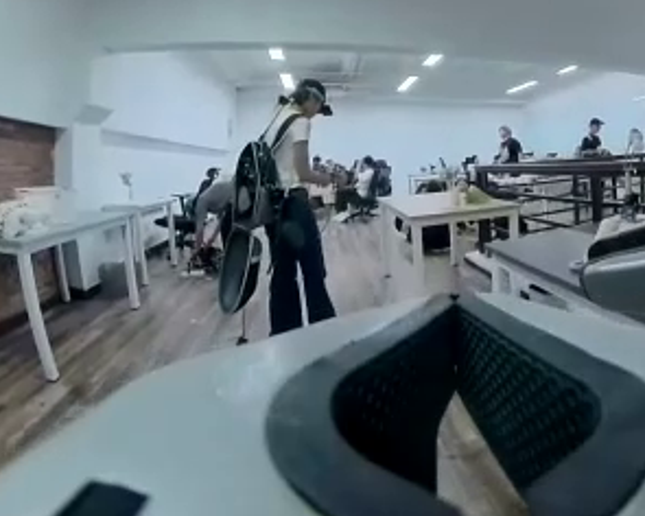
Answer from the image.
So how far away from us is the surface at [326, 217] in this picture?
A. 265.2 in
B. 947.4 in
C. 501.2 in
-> A
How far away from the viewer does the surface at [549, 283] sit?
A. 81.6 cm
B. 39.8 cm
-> A
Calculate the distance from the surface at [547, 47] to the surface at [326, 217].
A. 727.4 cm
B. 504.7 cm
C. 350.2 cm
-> B
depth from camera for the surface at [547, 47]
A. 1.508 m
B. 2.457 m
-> B
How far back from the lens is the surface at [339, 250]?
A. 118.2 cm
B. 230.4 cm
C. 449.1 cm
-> C
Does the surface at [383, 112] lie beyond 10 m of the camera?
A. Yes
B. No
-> B
